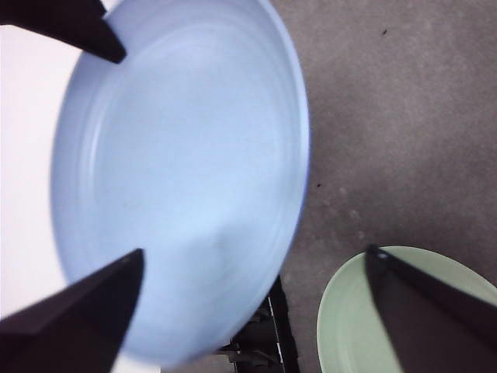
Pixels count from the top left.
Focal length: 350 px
**I'm aiming for the green plate near (352, 339): left or right from here? Answer in a sentence.**
Measured against the claw, the green plate near (352, 339) lies right.

**I want to know how far the green plate near (352, 339) is from the camera. Answer in a sentence.**
The green plate near (352, 339) appears at a camera distance of 35.0 cm.

**State the up/down offset of the green plate near (352, 339) from the gripper's pointing line in the end effector's frame. Answer in a sentence.**
In end-effector coordinates, the vertical delta from the gripper's pointing axis to the green plate near (352, 339) is 19.2 cm down.

**how far left right up down to get on the metal stand near (262, 347)
Answer in a sentence.**
The sideways and vertical offset from the gripper's axis to the metal stand near (262, 347) is 1.0 cm to the right and 26.6 cm down.

